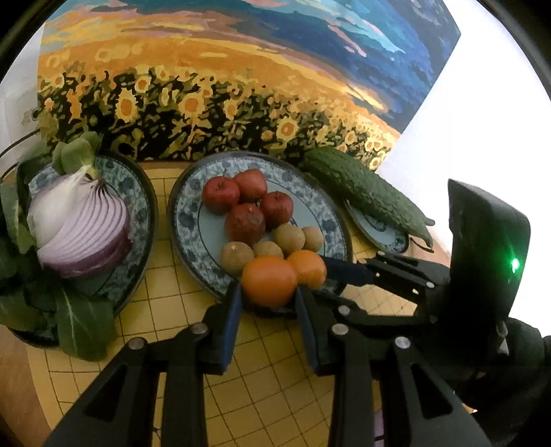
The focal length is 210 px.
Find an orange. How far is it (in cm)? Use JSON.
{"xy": [268, 280], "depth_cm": 11.4}
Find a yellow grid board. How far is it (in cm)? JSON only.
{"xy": [268, 401], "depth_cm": 11.5}
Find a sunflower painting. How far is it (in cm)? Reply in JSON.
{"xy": [173, 79], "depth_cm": 13.3}
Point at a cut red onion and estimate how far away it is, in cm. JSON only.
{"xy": [92, 241], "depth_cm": 7.9}
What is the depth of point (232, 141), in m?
0.211
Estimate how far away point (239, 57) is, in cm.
13.6
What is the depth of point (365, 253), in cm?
24.0
